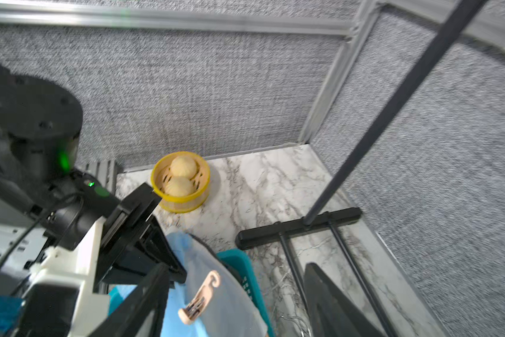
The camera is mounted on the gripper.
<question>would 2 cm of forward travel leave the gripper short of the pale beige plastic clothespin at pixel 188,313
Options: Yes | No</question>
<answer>Yes</answer>
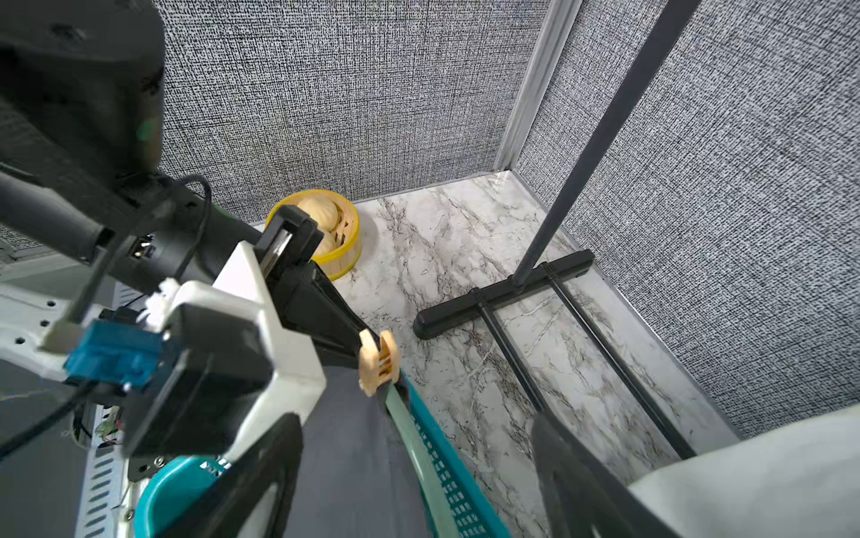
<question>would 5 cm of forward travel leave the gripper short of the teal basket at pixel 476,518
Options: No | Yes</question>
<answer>Yes</answer>
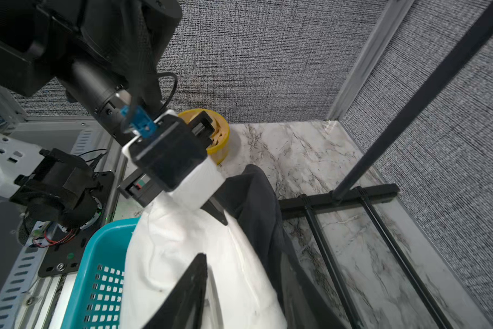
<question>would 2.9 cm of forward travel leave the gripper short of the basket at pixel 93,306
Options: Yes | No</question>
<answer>Yes</answer>
